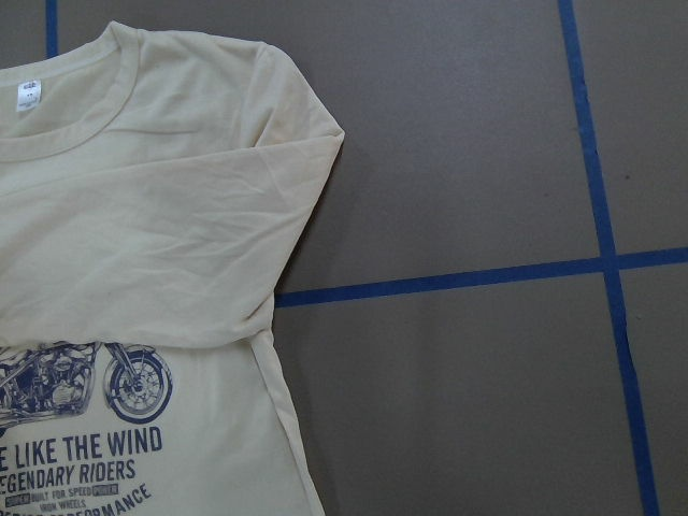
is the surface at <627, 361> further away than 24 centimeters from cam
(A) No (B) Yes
(B)
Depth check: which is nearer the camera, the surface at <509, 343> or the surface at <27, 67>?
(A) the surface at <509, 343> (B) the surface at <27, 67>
(A)
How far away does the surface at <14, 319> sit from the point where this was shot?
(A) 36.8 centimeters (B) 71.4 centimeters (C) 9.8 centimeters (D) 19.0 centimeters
(A)
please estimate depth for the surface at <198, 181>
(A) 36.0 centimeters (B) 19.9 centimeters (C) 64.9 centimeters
(A)
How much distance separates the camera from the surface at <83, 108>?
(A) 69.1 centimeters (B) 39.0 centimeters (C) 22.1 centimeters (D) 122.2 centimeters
(B)
